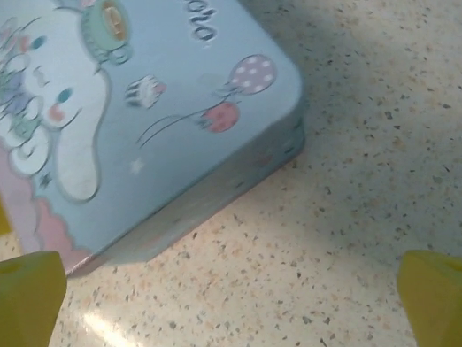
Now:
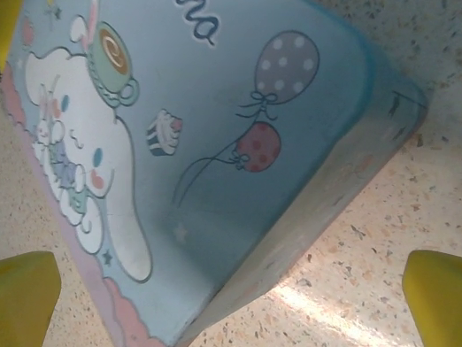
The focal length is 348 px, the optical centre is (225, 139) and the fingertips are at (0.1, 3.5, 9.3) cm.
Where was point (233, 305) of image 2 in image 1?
[134, 250]
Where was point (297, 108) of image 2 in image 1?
[254, 100]
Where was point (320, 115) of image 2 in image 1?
[268, 107]
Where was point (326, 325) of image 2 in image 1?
[193, 289]
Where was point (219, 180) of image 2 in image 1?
[183, 132]
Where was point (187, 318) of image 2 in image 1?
[120, 232]
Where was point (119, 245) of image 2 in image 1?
[65, 170]
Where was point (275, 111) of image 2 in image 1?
[240, 98]
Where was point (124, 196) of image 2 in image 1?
[86, 130]
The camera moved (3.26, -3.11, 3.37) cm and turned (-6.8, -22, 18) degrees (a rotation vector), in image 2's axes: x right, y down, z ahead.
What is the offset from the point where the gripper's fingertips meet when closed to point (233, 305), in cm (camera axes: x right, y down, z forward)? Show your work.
Match in image 1: (134, 250)
Lens distortion: small
Corrected for the turn = (134, 250) rotated by (6.8, 22, -18) degrees = (299, 206)
Disparity in y = 206 − 305 = -99 px
Pixels from centre = 206 − 139 = 67 px
Depth = (focal length × move down − pixels from centre × move ahead) / disparity = (348 × (-3.11) − 67 × 3.37) / (-99) = (-1082.28 − 225.79) / (-99) = -1308.07 / (-99) = 13.2 cm
Right of the camera = (x − centre x) × depth / focal length = (233 − 225) × 13.2 / 348 = 0.3 cm
Down from the camera = (y − centre y) × depth / focal length = (305 − 139) × 13.2 / 348 = 6.3 cm
Offset = (right, down, depth) − fingertips = (0.3, 6.3, 13.2) − (0.1, 3.5, 9.3) = (0.2, 2.8, 3.9) cm
If I closed now, would that point be between the fingertips? no
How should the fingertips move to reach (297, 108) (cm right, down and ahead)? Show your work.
Match in image 1: (254, 100)
Lens distortion: small
Corrected for the turn = (254, 100) rotated by (6.8, 22, -18) degrees = (377, 20)
Disparity in y = 20 − 108 = -88 px
Pixels from centre = 20 − 139 = -119 px
Depth = (focal length × move down − pixels from centre × move ahead) / disparity = (348 × (-3.11) − (-119) × 3.37) / (-88) = (-1082.28 − (-401.03)) / (-88) = -681.25 / (-88) = 7.7 cm
Right of the camera = (x − centre x) × depth / focal length = (297 − 225) × 7.7 / 348 = 1.6 cm
Down from the camera = (y − centre y) × depth / focal length = (108 − 139) × 7.7 / 348 = -0.7 cm
Offset = (right, down, depth) − fingertips = (1.6, -0.7, 7.7) − (0.1, 3.5, 9.3) = (1.5, -4.2, -1.6) cm
If I closed now, would that point be between the fingertips? no
